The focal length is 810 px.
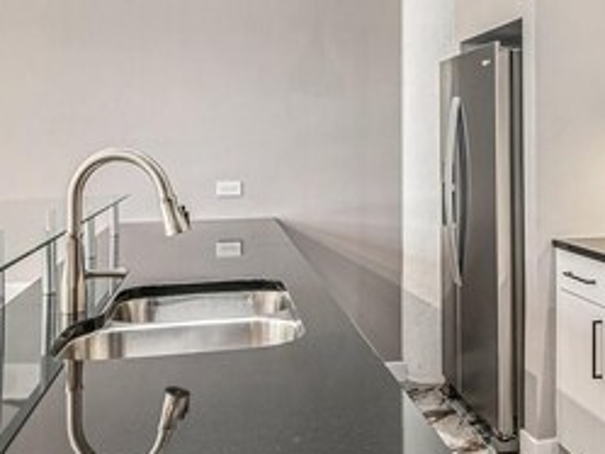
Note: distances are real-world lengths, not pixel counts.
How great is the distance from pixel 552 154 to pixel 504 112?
284mm

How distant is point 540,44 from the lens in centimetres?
301

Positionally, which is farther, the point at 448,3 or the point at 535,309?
the point at 448,3

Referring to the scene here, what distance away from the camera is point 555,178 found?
306 cm

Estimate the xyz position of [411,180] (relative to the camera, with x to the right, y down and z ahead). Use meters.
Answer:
(0.60, -0.25, 4.37)

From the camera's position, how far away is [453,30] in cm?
414

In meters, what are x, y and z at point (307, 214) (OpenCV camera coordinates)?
(0.04, -0.07, 4.44)

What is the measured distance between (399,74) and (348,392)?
3.21 metres

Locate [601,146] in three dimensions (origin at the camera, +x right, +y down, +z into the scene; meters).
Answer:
(1.19, -0.31, 3.07)

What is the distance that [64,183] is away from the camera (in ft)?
14.4

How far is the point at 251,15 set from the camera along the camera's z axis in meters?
4.33

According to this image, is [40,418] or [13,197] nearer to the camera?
[40,418]

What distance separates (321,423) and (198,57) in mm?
3330

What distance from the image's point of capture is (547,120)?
303cm

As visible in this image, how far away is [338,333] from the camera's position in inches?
69.9

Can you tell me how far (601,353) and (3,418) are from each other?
2.01 m

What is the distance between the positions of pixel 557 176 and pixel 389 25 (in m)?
1.66

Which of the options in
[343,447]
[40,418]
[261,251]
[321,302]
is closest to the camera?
[343,447]

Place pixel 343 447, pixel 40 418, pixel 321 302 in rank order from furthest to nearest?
pixel 321 302
pixel 40 418
pixel 343 447

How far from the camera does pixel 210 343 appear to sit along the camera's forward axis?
2.33 meters

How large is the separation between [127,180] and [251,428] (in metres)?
3.38

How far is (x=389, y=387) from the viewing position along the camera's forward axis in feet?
4.65

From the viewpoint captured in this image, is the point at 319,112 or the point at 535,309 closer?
the point at 535,309
